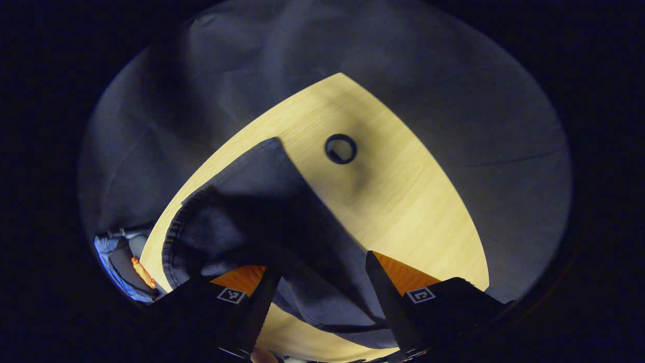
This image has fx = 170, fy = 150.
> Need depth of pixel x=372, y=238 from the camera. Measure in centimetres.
24 cm
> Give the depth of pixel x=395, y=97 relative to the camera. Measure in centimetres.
23 cm
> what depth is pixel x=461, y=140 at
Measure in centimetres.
18 cm
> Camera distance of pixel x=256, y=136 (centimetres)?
24 cm
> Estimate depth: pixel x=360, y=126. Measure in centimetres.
26 cm
